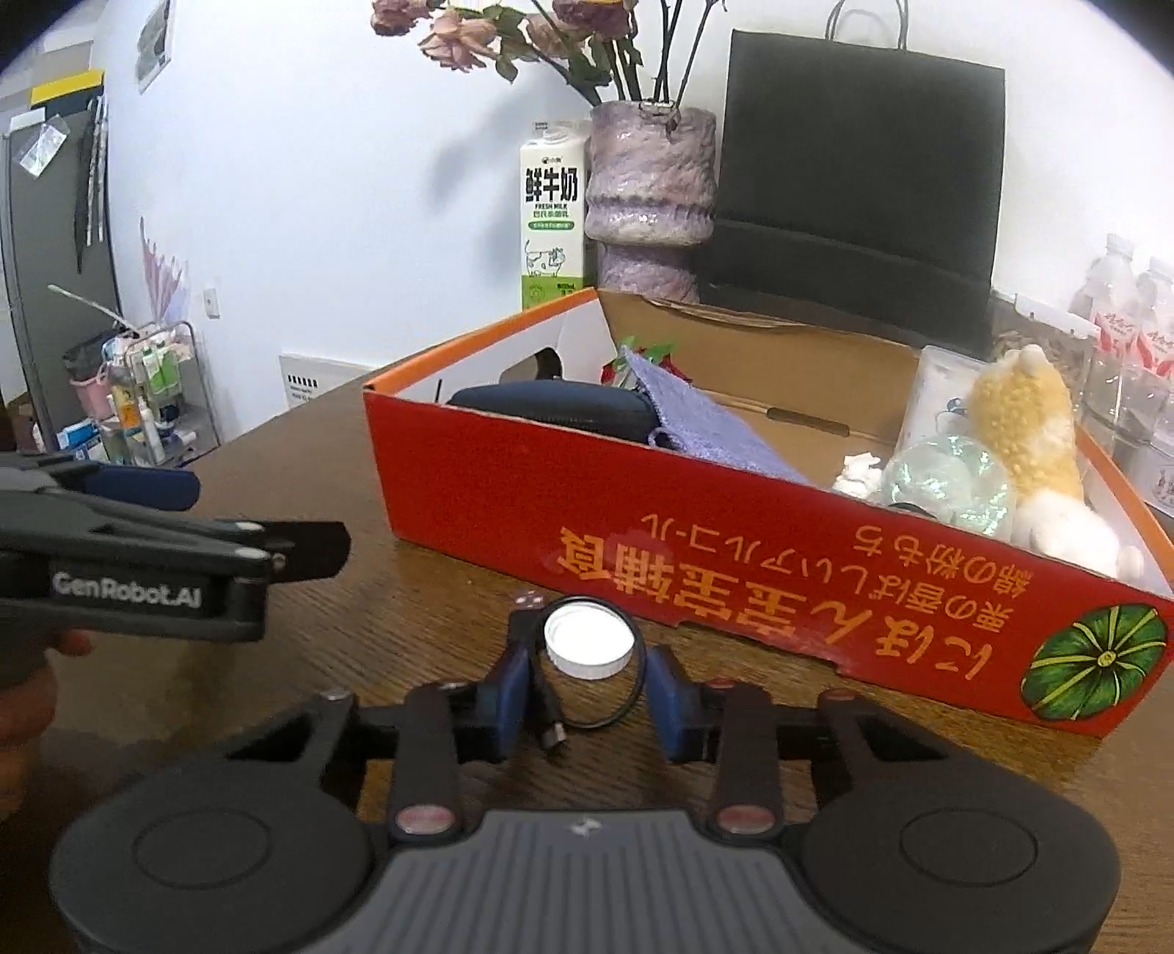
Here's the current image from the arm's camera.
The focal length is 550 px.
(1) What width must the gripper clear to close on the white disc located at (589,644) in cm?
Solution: 3.2 cm
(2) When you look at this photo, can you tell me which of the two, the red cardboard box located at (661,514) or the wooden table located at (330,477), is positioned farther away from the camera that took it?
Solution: the wooden table
